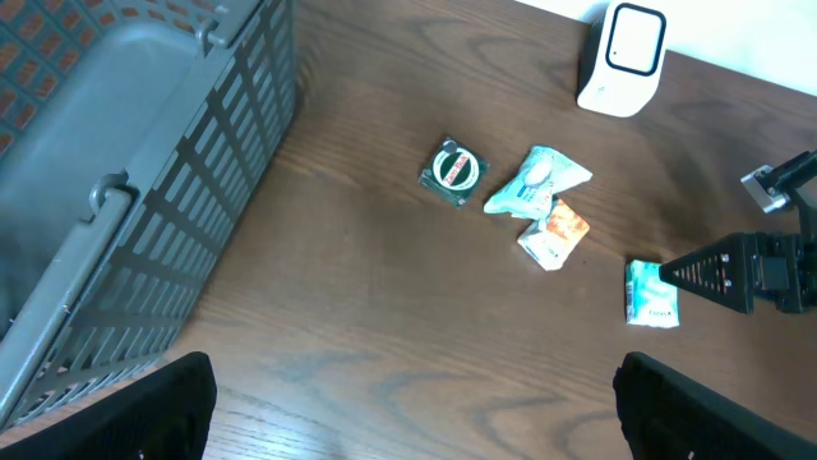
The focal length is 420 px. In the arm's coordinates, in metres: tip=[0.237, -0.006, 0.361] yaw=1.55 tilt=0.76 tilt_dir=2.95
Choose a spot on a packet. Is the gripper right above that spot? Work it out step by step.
Packet: pixel (549, 174)
Going straight down, the gripper lands at: (351, 358)
Offset right in the image ≈ 0.220 m
Offset up in the image ≈ 0.212 m
Image right, in the arm's axes = (cos(yaw), sin(yaw)) = (cos(1.55), sin(1.55)) = (0.021, 1.000)
Image up, in the arm's axes = (-sin(yaw), cos(yaw)) = (-1.000, 0.021)
Move = offset right × image right + offset up × image up = 0.220 × (0.021, 1.000) + 0.212 × (-1.000, 0.021) = (-0.207, 0.224) m
New position = tip + move = (0.237, -0.006) + (-0.207, 0.224) = (0.030, 0.218) m
Distance to move = √((-0.207)² + 0.224²) = 0.305 m
Lined up (within 0.02 m)? 0.305 ≥ 0.02, so no
